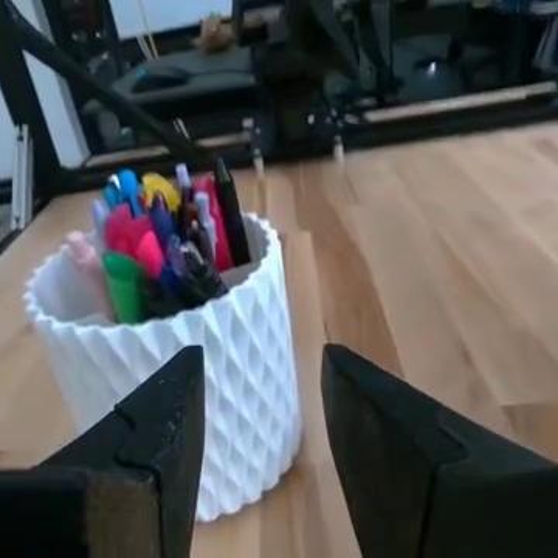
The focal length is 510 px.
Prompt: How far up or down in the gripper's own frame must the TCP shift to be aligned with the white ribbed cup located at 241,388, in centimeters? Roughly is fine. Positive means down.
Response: 6

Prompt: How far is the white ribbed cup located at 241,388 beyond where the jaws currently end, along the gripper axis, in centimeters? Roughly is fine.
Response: 9

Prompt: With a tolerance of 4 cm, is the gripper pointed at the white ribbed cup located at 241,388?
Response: No

